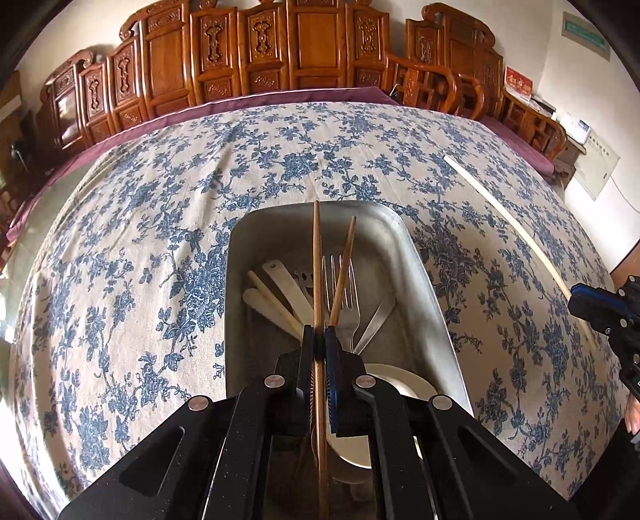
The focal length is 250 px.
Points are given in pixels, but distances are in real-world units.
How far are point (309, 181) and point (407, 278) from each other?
17.4cm

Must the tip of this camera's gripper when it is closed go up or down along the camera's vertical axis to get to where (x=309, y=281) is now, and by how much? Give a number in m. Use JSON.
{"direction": "up", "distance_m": 0.027}

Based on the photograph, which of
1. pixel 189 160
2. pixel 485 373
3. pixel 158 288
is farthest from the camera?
pixel 189 160

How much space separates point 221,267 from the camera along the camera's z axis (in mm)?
206

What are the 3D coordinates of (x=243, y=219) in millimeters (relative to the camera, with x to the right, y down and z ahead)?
(-53, -36, 162)

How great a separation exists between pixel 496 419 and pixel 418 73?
1.015 metres

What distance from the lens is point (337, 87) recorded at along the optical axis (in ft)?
2.990

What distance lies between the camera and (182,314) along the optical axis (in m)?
0.179

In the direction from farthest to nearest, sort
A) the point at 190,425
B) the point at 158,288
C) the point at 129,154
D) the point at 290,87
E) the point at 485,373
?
the point at 290,87 → the point at 129,154 → the point at 158,288 → the point at 485,373 → the point at 190,425

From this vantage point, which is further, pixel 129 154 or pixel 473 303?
pixel 129 154

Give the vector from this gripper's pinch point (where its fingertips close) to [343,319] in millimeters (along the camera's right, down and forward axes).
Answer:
(17, -1, 42)

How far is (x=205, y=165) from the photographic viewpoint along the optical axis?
30.2cm

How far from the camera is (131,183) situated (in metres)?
0.291

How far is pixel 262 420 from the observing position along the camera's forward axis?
0.203 ft

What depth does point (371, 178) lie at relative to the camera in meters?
0.287

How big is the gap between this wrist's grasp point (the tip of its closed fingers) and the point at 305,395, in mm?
55

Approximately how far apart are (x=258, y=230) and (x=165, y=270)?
0.357ft

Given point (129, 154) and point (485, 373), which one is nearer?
point (485, 373)

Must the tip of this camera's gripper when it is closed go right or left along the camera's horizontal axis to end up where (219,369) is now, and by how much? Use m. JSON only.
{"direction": "left", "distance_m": 0.072}

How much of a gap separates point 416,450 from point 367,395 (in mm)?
27

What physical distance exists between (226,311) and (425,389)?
0.123 meters

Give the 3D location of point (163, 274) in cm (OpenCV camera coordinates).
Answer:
(-14.8, 0.2, 19.9)

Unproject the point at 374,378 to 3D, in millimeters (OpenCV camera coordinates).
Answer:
(19, 38, 80)

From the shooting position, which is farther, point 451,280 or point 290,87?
point 290,87

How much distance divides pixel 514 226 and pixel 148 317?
17.28 inches

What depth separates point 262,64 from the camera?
77.3cm

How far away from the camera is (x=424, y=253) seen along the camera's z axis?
22.2cm
